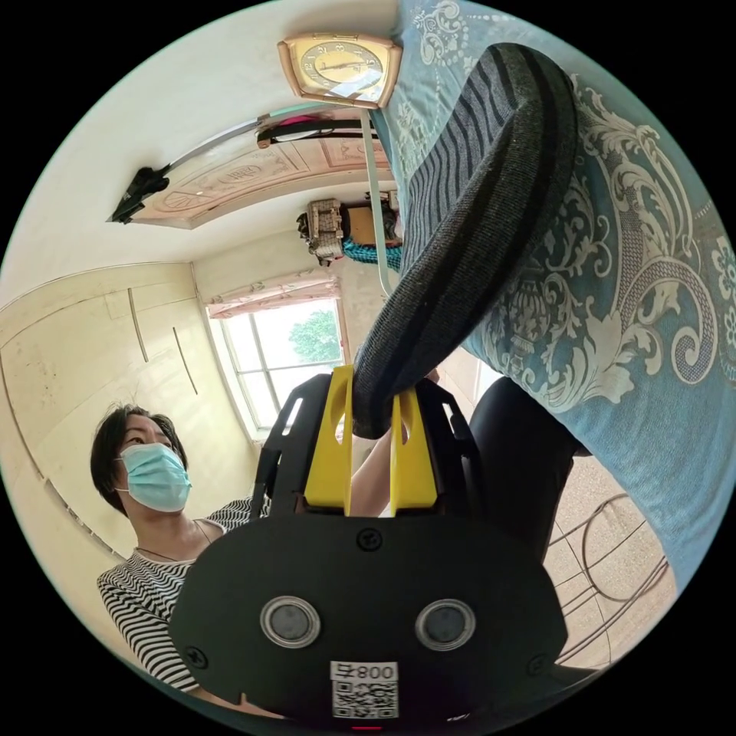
Point (368, 320) lies at roughly 9.6 feet from the camera.
Comparing point (220, 311) and point (271, 359), the smaller distance from the camera belongs to point (220, 311).
A straight line from point (271, 359) to point (319, 249) would be 7.2 feet long.
The z-distance from the camera to point (248, 307) is 9.3 feet.
Of the pair point (319, 249) and point (381, 297), the one farther out is point (381, 297).
The actual distance between point (220, 311) and point (381, 297) is close to 8.1 feet.
The Euclidean distance from point (248, 307) to point (241, 275) measures 1.6 feet.
The distance between the camera and point (241, 275) comes out to 8.7 feet.
